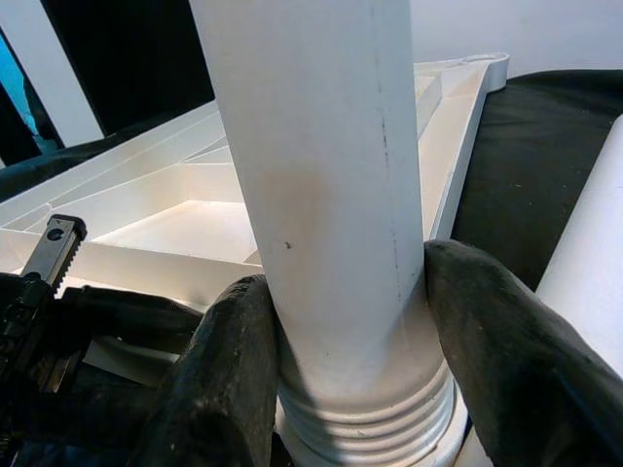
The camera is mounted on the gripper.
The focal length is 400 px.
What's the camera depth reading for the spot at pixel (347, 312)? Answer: The z-distance from the camera to the spot at pixel (347, 312) is 3.2 inches.
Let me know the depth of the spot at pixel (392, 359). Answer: The distance between the lens and the spot at pixel (392, 359) is 3.4 inches.
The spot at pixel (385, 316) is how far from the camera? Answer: The camera is separated from the spot at pixel (385, 316) by 3.2 inches.
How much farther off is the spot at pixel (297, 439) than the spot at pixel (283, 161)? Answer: Relative to the camera, the spot at pixel (297, 439) is deeper than the spot at pixel (283, 161) by 1.0 inches.
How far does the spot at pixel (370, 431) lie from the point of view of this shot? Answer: From where the picture was taken, the spot at pixel (370, 431) is about 3.6 inches away.
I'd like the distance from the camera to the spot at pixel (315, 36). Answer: The range from the camera to the spot at pixel (315, 36) is 2.4 inches.
